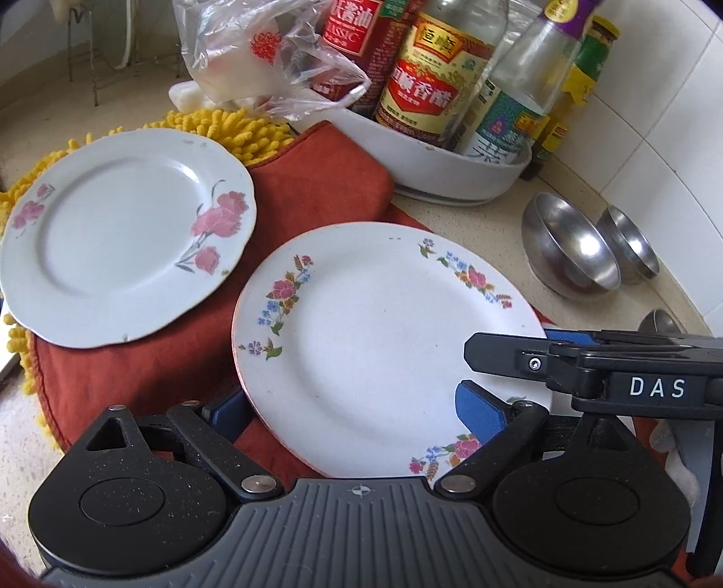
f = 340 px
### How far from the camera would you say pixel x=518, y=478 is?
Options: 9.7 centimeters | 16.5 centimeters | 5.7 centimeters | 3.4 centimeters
5.7 centimeters

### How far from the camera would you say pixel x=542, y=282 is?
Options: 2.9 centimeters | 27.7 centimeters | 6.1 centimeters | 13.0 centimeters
27.7 centimeters

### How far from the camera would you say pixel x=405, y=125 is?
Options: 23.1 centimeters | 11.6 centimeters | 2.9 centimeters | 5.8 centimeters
23.1 centimeters

